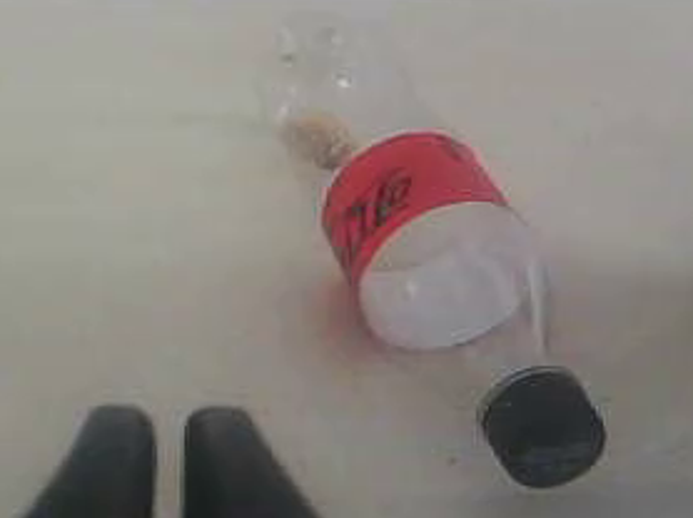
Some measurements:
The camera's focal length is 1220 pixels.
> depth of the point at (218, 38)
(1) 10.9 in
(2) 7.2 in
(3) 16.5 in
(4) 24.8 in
4
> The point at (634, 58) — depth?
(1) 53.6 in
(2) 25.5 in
2
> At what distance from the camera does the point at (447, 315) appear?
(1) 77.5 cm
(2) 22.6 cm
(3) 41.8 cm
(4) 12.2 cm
3
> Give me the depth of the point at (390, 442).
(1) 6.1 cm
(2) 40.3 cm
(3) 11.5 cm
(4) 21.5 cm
2
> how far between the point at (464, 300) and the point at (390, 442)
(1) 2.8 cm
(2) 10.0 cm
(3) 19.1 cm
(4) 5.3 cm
4
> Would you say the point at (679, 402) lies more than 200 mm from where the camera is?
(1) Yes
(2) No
1
